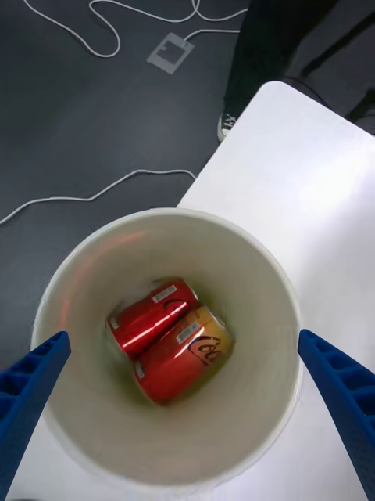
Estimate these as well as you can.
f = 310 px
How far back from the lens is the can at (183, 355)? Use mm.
approximately 337 millimetres

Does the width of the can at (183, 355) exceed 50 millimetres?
yes

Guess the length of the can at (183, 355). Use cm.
approximately 11.3 centimetres

